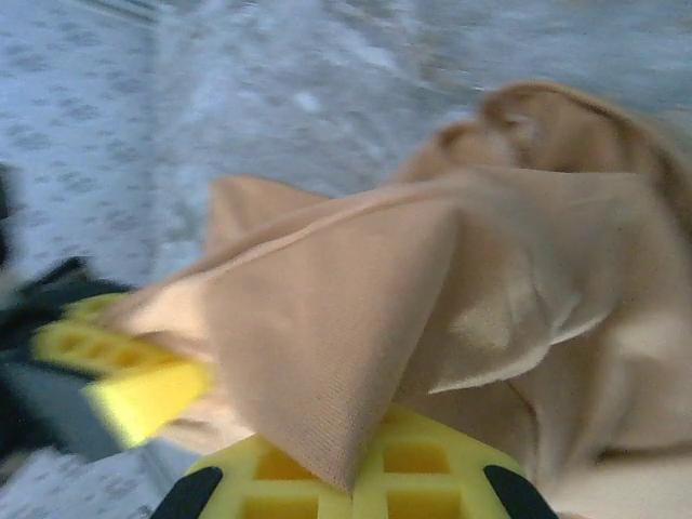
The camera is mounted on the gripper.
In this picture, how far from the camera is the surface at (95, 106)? 68 centimetres.
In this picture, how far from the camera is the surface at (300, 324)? 9 centimetres.
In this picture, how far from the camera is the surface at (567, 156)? 17 centimetres.
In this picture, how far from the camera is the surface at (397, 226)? 10 centimetres.
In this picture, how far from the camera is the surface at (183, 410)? 17 centimetres.
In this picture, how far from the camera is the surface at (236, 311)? 10 centimetres.
